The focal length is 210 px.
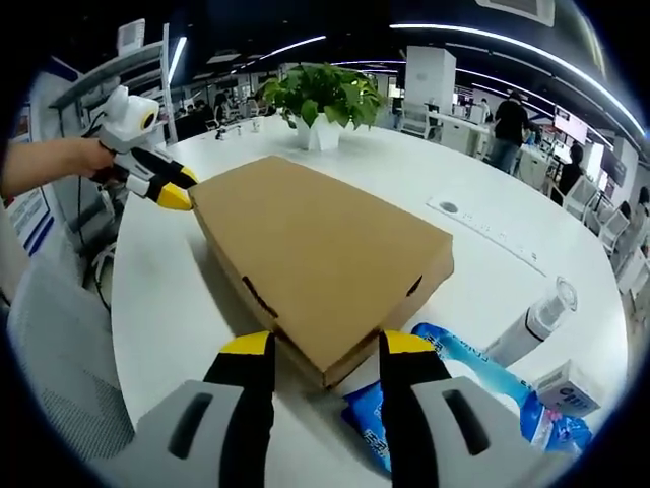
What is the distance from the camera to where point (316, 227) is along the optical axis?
16.9 centimetres

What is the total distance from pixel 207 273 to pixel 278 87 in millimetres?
576

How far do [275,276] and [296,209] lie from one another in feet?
0.25

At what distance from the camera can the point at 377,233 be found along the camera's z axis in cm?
16.0

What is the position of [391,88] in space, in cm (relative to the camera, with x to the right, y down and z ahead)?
(177.4, -408.5, 453.2)

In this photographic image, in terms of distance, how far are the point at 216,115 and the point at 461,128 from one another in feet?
18.28

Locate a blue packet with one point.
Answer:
[490,372]

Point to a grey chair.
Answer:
(50,346)

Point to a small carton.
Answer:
(569, 391)

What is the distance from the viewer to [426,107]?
2.42 meters

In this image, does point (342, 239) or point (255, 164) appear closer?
point (342, 239)

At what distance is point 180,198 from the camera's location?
0.22 metres

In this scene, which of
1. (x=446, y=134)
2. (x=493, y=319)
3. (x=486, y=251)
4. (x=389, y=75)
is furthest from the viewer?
(x=389, y=75)

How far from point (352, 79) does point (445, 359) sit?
0.67 m

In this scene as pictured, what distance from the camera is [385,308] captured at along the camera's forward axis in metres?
0.11

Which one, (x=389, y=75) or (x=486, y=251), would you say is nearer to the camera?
(x=486, y=251)

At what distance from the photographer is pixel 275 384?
0.15 metres

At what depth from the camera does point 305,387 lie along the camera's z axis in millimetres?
151

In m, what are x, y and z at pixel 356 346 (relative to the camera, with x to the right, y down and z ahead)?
(0.016, 0.054, 0.098)

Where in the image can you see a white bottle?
(532,320)

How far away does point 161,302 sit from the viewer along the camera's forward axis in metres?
0.21
